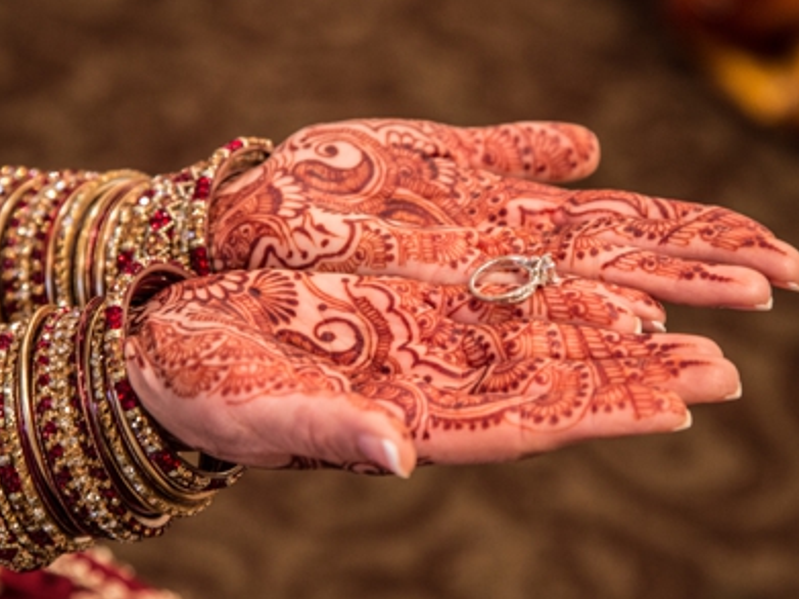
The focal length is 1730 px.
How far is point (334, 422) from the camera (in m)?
0.442
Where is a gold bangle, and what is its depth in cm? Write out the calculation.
Location: (31, 434)
Edges: (31, 317), (66, 550)
Apparent size = √((66 - 31)² + (550 - 317)²) = 236 px
Actual size ≈ 6.5 cm
Depth = focal length × actual size / apparent size = 1730 × 6.5 / 236 = 47.6 cm
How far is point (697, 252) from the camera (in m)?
0.503
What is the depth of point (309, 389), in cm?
45.1
